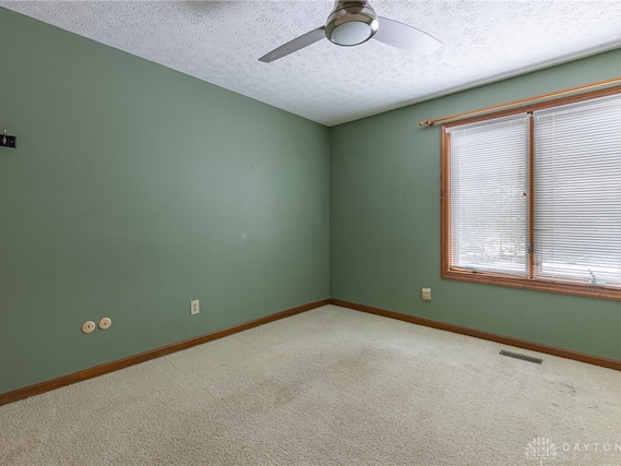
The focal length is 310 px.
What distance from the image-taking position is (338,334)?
124 inches

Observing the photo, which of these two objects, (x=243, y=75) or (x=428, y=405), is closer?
(x=428, y=405)

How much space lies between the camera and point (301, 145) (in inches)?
152

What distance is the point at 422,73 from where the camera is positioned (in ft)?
9.07

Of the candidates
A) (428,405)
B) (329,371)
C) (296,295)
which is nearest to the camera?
(428,405)

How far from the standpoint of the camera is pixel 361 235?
392cm

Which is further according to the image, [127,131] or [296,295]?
[296,295]

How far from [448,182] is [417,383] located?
201 centimetres

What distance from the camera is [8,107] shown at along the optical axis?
72.4 inches

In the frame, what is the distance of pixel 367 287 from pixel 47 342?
309 centimetres

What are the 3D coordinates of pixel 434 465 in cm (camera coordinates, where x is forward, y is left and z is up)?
(145, -57, -106)

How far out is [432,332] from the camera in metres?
3.23

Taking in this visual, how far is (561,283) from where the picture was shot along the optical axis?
267 centimetres

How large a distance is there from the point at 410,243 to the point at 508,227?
92cm

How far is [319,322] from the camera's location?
138 inches

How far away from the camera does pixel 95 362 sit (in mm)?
2197

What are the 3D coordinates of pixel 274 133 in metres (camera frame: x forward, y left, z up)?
(3.53, 0.42, 1.13)

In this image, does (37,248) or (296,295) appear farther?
(296,295)

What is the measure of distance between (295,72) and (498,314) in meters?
2.87

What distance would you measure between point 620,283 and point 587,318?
1.13ft

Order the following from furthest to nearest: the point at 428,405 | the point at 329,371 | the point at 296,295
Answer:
1. the point at 296,295
2. the point at 329,371
3. the point at 428,405

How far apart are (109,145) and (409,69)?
248cm

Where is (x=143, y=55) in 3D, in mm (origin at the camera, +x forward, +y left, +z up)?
(2386, 1314, 1397)
